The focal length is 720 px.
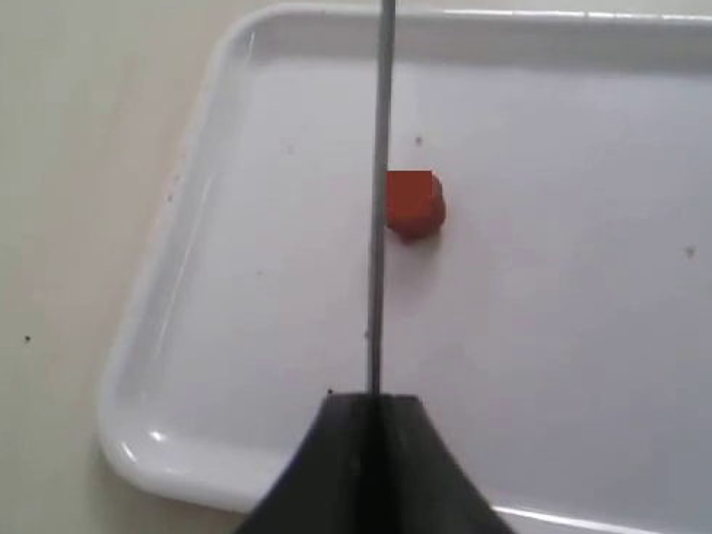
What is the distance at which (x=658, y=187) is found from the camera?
244 mm

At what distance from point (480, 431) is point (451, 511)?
0.480ft

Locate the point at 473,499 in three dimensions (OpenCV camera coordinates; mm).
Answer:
(14, 27, 84)

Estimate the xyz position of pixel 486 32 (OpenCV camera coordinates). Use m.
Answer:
(0.051, -0.091, 0.277)

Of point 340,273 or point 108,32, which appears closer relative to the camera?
point 340,273

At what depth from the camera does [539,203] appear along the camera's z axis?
0.249m

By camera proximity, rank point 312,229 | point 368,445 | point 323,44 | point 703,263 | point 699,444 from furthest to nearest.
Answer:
point 323,44 → point 312,229 → point 703,263 → point 699,444 → point 368,445

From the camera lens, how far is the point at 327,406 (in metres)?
0.110

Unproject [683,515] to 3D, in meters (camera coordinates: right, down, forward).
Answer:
(0.092, 0.070, 0.204)

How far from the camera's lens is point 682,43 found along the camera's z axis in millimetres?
260

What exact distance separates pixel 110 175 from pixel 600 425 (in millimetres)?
206

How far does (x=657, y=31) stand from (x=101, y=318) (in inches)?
9.02

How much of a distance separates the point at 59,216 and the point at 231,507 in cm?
13.8

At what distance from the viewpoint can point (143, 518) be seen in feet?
0.765

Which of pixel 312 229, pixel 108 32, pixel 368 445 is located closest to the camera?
pixel 368 445

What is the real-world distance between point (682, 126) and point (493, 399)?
118 millimetres

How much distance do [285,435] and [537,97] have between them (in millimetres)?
152

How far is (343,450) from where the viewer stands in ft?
0.311

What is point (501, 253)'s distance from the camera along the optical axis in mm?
245

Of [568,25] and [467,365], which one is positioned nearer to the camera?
[467,365]

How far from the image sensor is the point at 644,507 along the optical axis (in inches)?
8.14

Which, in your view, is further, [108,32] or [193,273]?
[108,32]

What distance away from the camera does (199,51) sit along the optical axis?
309 millimetres
